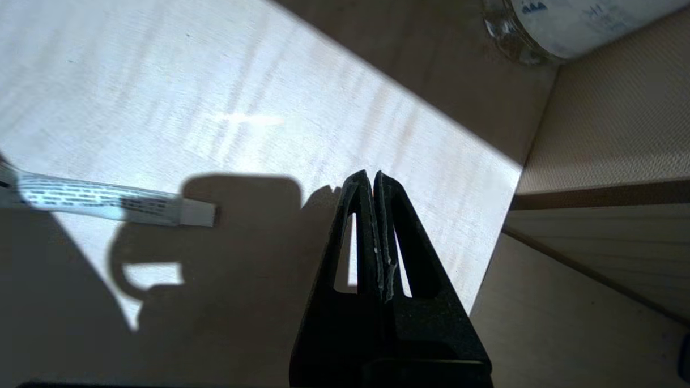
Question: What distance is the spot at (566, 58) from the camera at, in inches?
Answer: 7.5 inches.

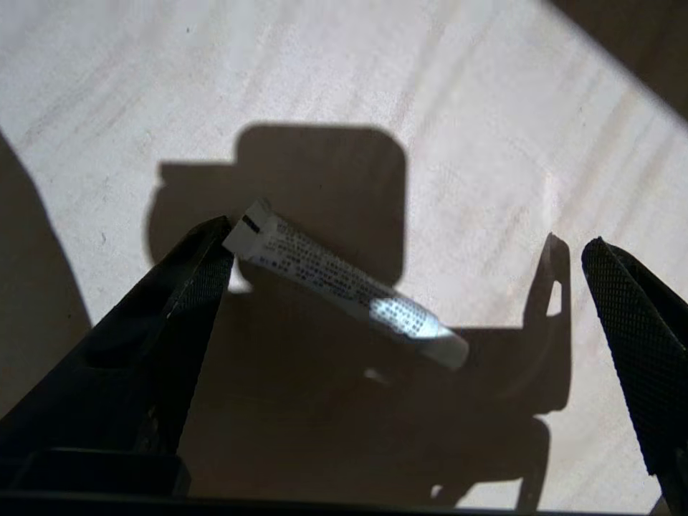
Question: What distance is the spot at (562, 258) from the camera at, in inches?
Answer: 5.6 inches.

